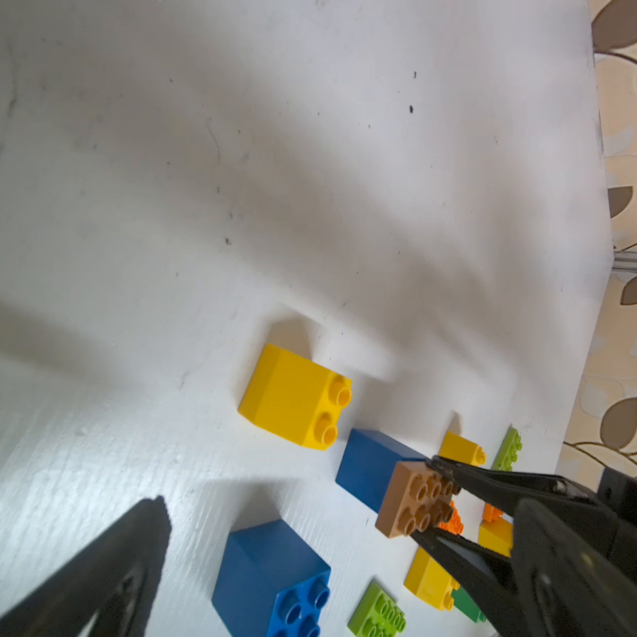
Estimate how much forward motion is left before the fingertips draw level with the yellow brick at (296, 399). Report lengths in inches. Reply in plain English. Looks like 2.2 inches.
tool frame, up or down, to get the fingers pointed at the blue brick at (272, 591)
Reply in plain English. The gripper should go down.
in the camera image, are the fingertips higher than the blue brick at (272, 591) Yes.
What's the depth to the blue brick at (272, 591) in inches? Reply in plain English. The depth is 5.5 inches.
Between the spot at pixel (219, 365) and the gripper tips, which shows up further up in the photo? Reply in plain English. The spot at pixel (219, 365) is further up in the photo.
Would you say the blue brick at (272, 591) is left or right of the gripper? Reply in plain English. Left!
